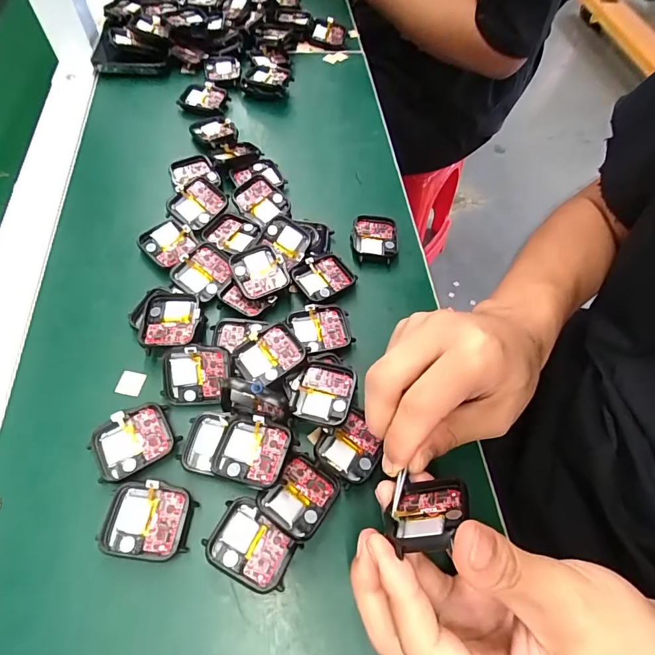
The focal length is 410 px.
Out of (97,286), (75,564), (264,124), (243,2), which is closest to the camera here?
(75,564)

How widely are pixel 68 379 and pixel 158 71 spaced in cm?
35.1

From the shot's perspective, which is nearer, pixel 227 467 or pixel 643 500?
pixel 227 467

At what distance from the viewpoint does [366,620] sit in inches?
7.42

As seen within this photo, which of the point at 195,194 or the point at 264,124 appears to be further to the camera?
the point at 264,124

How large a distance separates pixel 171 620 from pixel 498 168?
166.7 cm

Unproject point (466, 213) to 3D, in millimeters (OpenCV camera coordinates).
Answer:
(486, -400, 1434)

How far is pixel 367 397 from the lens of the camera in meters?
0.22

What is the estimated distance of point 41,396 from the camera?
0.870 ft

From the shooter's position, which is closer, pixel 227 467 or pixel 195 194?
pixel 227 467

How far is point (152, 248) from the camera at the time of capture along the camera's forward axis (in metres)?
0.32

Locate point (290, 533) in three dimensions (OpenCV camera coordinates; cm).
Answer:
(-2.0, 11.2, 22.3)

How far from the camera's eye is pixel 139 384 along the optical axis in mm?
272

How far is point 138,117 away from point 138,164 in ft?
0.19

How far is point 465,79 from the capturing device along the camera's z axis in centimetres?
63.4

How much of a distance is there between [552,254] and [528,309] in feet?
0.30

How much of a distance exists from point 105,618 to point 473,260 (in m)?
1.29

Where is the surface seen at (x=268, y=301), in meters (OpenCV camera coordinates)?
(-0.043, -0.018, 0.296)

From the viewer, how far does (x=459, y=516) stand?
18.1 cm

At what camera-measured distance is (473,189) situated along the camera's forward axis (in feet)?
4.81

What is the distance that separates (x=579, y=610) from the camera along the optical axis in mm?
161

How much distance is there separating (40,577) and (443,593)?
0.21 m

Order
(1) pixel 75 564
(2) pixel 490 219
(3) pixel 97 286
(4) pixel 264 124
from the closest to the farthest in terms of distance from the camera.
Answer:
(1) pixel 75 564, (3) pixel 97 286, (4) pixel 264 124, (2) pixel 490 219
